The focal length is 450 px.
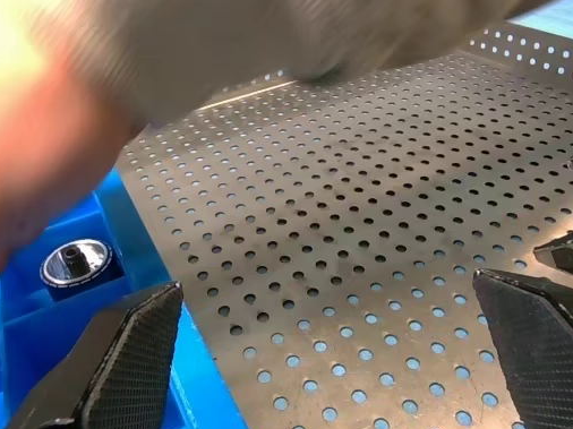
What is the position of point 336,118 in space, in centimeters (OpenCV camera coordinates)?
(5.1, -9.6, 45.1)

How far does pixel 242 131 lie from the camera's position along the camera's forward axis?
0.443 metres

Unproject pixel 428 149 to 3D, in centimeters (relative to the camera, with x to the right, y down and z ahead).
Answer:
(12.5, -5.7, 39.5)

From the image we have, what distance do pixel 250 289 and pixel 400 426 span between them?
0.118m

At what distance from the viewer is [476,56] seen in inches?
21.32

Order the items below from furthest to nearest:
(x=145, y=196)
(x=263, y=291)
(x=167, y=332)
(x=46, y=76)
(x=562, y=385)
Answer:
(x=145, y=196), (x=263, y=291), (x=46, y=76), (x=167, y=332), (x=562, y=385)

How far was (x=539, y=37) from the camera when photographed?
1.565 feet

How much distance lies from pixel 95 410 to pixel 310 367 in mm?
186

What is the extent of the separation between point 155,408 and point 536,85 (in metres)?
0.520

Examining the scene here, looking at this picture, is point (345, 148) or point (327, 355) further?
point (345, 148)

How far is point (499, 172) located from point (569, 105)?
6.04 inches

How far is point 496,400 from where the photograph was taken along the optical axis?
0.214m

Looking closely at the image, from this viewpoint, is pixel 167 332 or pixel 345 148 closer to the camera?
pixel 167 332

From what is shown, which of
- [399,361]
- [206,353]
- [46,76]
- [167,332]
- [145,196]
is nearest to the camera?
[167,332]

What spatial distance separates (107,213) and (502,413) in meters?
0.228

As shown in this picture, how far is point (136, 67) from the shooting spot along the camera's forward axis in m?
0.129

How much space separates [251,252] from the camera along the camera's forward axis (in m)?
0.309

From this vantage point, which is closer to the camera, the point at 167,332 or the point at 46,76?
the point at 167,332

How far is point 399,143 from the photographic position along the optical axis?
15.98 inches

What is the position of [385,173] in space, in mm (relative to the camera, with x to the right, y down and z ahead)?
(82, -33, 371)

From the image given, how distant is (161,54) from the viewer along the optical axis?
0.424 feet

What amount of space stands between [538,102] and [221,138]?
318mm

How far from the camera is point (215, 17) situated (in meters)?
0.125
